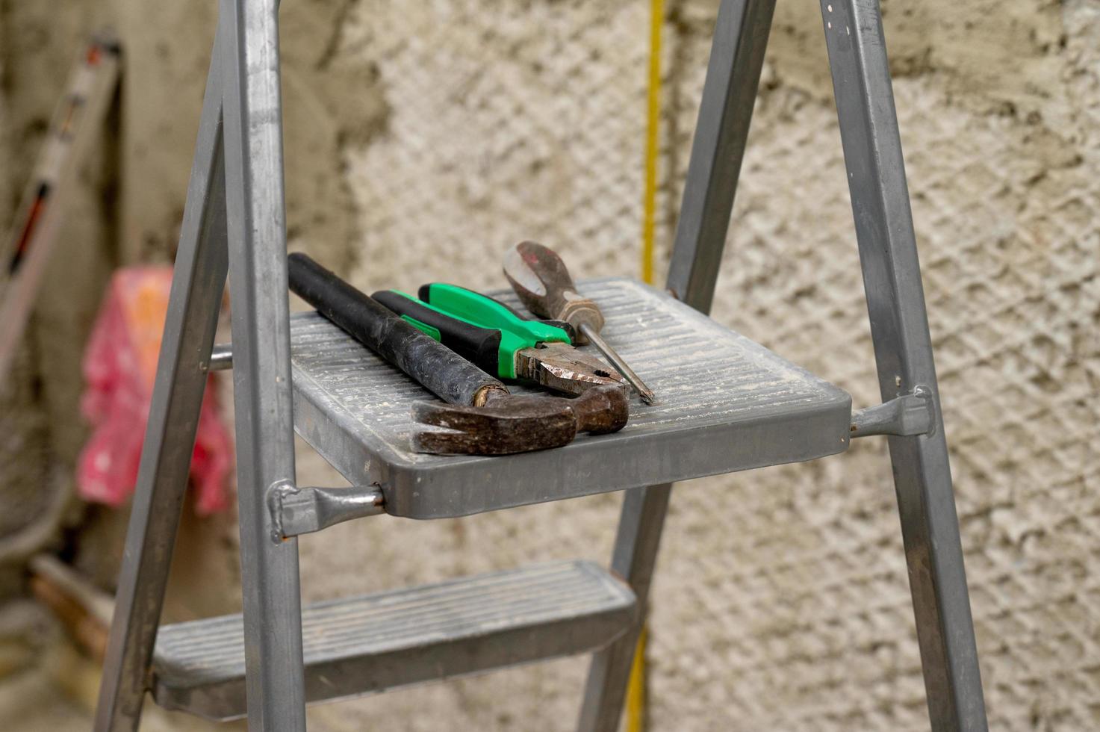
**Question:** what's the real distance point (588,480) to the pliers seen at (502,338)
Give it in cm.
**Answer:** 13.8 cm.

**Question:** Not the pixel distance, the real one: how far is the black rubber grip seen at (388,335) from the ladder top platform seen at (656,441), in cm?
**Answer:** 19.4 cm.

**Question:** Does the hammer sit beyond the 200 cm mark from the camera?
**Answer:** No.

**Question:** Compute the norm of the vector from the hammer seen at (455,379) to point (1055,224). Give it in cm.
**Answer:** 60.1 cm.

